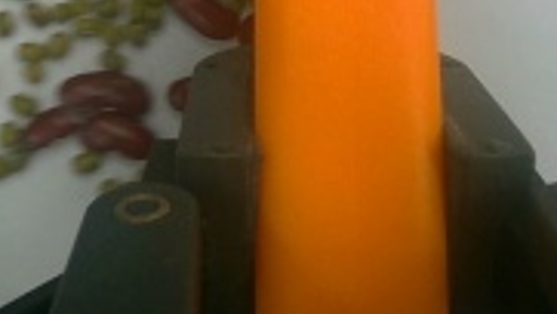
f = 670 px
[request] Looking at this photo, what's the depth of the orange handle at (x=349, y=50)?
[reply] Maybe 7.3 cm.
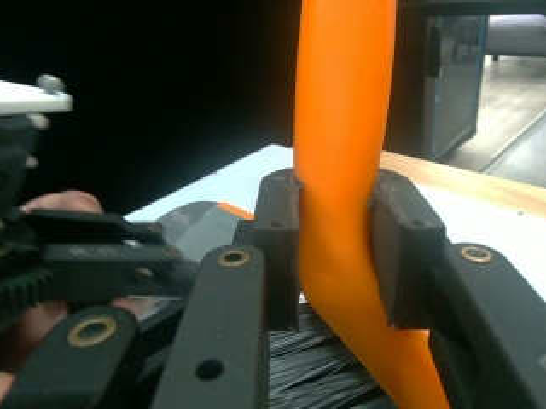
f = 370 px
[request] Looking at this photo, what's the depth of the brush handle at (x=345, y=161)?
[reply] Maybe 8.8 cm.
